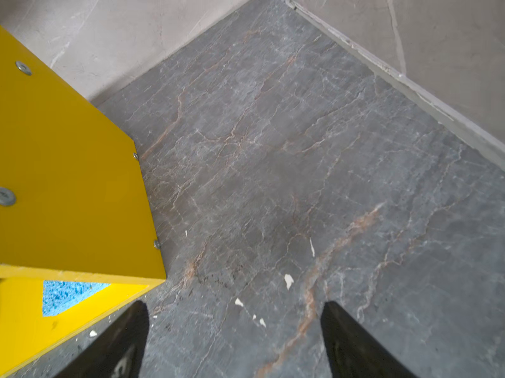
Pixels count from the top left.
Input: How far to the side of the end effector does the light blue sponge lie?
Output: left by 17.9 centimetres
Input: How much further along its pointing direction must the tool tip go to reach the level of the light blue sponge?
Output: 8.6 centimetres
